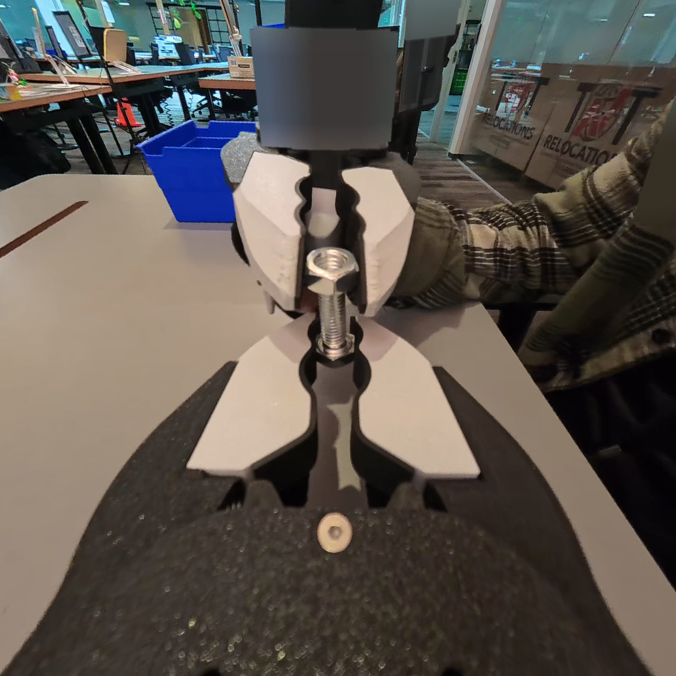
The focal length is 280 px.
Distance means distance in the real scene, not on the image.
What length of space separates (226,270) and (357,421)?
0.326 metres

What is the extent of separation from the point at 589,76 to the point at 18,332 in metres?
3.693

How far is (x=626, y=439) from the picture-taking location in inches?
9.20

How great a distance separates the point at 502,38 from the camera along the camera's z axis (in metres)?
3.095

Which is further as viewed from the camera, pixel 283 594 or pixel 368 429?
pixel 368 429

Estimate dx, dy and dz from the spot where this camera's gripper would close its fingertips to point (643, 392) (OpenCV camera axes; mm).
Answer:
(254, 55, 91)

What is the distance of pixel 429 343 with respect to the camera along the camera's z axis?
27.0cm

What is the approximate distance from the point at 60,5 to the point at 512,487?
25.755 feet

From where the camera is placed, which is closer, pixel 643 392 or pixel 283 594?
pixel 283 594

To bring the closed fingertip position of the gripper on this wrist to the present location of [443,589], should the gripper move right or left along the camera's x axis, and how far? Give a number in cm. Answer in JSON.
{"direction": "right", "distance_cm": 1.7}

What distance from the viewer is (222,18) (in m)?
4.884

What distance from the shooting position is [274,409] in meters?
0.078

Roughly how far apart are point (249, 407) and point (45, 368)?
10.67 inches

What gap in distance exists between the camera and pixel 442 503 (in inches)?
2.31

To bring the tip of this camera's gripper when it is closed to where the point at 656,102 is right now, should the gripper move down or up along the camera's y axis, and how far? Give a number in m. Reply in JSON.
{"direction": "up", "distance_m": 1.519}

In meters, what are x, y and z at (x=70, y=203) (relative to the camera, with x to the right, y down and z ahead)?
(-0.460, -0.231, 0.488)

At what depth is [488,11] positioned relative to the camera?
2.884 m

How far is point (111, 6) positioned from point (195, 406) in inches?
306.72

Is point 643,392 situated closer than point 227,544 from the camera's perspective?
No

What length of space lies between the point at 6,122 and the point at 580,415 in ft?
8.832

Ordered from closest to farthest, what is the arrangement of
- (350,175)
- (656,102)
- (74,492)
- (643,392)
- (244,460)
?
1. (244,460)
2. (350,175)
3. (74,492)
4. (643,392)
5. (656,102)

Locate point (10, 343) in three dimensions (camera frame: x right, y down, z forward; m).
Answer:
(-0.294, 0.005, 0.255)

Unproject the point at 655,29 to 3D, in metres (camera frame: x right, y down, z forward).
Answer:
(2.286, -2.228, 2.045)

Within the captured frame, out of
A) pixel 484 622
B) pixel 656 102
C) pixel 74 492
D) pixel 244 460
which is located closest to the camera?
pixel 484 622

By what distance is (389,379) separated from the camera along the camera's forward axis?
0.292 ft

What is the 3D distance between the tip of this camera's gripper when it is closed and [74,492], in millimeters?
191

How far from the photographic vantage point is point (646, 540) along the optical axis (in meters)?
0.215
